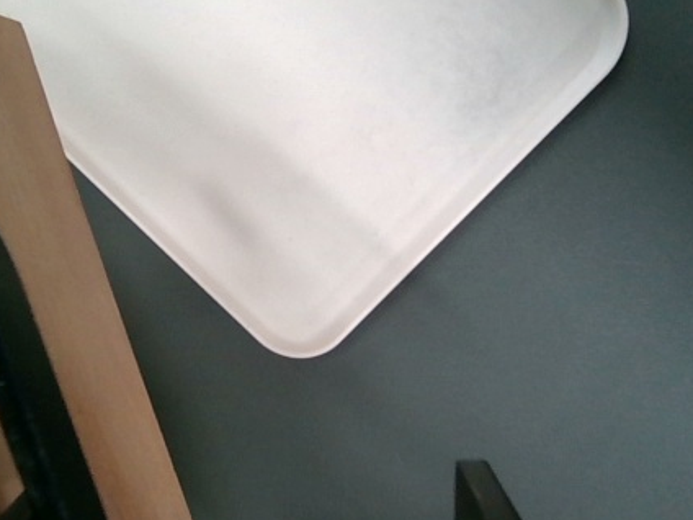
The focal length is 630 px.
| the bent black bar near (x=18, y=354) depth (from camera) | 11.1 centimetres |
| estimated 3D distance, pixel (x=254, y=159) to the bent black bar near (x=18, y=354) | 26.4 centimetres |
| distance from pixel (x=357, y=304) to pixel (x=554, y=386) | 12.2 centimetres |
| lens-to-pixel (x=283, y=412) distance | 39.3 centimetres |
| sensor-to-pixel (x=254, y=159) distance | 36.3 centimetres |
